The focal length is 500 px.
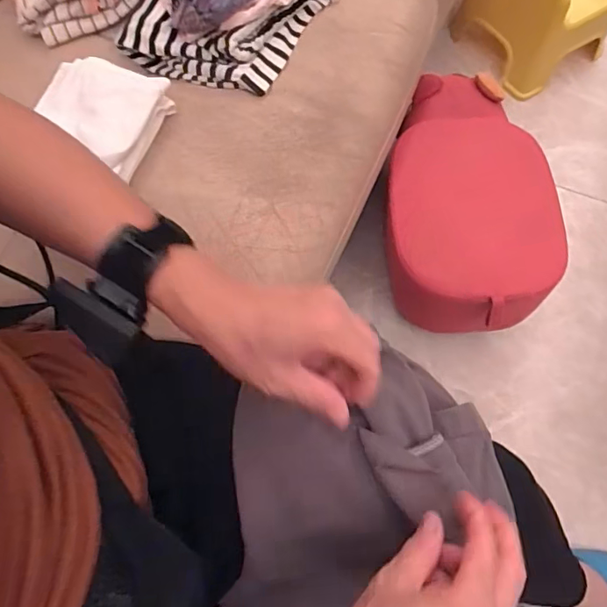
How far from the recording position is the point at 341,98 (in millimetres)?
557

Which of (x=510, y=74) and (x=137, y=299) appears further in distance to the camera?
(x=510, y=74)

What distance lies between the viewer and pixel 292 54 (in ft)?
1.865

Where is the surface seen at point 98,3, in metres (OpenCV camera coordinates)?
(-0.241, -0.356, 0.571)

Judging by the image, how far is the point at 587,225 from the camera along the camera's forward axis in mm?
894

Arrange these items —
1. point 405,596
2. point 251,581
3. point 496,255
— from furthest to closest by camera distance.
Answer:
point 496,255
point 251,581
point 405,596

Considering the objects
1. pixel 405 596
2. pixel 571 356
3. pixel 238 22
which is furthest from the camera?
pixel 571 356

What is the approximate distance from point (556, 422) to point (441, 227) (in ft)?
1.242

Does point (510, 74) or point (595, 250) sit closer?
point (595, 250)

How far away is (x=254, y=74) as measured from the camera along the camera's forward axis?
1.782 feet

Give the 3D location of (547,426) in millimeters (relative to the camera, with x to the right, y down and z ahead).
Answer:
(386, 192, 788)

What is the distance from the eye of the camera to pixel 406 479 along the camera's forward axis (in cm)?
36.6

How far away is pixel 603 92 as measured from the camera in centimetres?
99.3

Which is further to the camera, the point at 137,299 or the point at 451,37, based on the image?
the point at 451,37

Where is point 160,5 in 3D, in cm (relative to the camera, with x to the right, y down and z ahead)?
(-16.5, -34.3, 55.2)

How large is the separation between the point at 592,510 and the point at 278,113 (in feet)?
2.333

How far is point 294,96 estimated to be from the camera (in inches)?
21.52

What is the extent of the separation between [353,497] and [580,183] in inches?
32.85

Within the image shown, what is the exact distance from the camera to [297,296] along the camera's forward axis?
1.029ft

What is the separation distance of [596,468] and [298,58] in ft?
2.374

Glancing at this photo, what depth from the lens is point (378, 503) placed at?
0.379m

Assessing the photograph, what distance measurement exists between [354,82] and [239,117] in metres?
0.146

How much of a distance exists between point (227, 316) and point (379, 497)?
0.178 m
